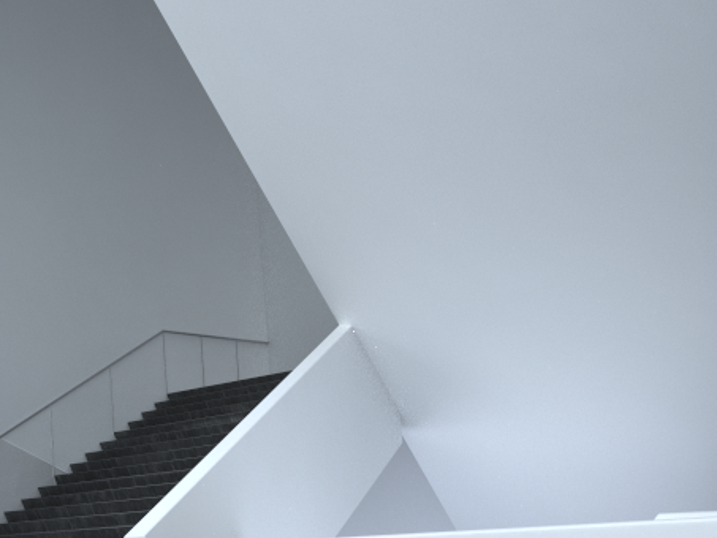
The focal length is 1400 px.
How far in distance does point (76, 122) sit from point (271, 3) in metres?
10.3

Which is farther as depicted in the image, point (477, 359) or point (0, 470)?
point (0, 470)

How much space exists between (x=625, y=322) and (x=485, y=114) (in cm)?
290

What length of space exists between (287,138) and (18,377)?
772 cm

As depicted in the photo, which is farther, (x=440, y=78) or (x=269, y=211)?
(x=269, y=211)

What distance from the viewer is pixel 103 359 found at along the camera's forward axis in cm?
2281

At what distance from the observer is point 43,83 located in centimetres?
2259

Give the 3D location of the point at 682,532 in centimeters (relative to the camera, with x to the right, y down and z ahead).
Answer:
(244, 199, 1055)

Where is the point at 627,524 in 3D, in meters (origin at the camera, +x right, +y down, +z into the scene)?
(2.10, 2.00, 10.92)

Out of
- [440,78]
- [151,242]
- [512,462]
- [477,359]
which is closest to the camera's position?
[440,78]

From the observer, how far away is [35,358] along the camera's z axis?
70.2 ft

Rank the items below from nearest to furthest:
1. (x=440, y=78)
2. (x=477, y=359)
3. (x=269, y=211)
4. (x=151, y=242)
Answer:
(x=440, y=78), (x=477, y=359), (x=151, y=242), (x=269, y=211)

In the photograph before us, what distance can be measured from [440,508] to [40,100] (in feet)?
31.1

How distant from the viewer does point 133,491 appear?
1863 cm

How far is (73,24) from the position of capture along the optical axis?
77.1 ft

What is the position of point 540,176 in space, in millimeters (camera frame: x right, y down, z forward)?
(1715, -869, 13362)

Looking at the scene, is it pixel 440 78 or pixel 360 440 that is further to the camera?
pixel 360 440

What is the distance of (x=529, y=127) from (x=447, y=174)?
1.53 meters

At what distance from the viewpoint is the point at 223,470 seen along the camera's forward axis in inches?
559

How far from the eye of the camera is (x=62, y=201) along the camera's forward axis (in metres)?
22.5

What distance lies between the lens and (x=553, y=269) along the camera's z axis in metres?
14.5

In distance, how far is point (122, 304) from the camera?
23.5 meters

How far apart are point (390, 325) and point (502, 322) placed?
6.74 feet
